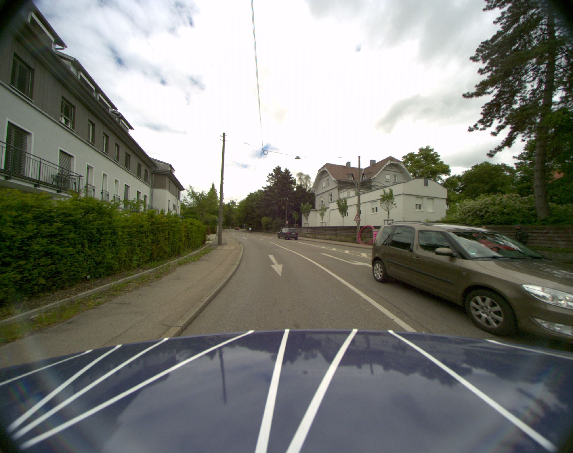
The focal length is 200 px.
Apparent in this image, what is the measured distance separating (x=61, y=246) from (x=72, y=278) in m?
0.74

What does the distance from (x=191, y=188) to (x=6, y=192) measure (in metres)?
8.73

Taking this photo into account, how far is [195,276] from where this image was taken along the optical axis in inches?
264

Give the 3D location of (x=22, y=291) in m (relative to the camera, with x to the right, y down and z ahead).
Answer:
(-4.57, 1.09, 3.47)

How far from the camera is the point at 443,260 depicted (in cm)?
341

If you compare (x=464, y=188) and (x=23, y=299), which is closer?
(x=23, y=299)

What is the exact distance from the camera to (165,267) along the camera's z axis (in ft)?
24.1

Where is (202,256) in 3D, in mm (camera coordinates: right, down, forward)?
(-4523, 1491, 10639)

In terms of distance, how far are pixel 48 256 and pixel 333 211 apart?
3457 centimetres

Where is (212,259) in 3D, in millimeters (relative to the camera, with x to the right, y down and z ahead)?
(-3714, 1521, 10014)

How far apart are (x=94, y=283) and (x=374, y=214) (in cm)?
2677

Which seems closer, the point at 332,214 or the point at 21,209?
the point at 21,209

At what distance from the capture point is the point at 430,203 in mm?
23457

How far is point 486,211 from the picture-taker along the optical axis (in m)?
11.8

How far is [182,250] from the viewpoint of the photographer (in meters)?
9.89

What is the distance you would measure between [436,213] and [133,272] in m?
28.3

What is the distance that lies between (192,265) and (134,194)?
17279 millimetres

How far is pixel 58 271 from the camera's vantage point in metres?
3.99

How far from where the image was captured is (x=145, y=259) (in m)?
6.70

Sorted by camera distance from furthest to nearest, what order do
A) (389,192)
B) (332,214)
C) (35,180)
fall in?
(332,214) > (389,192) > (35,180)

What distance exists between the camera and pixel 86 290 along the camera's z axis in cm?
464

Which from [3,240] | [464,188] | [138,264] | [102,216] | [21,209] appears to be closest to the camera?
[3,240]

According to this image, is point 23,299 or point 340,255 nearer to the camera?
point 23,299
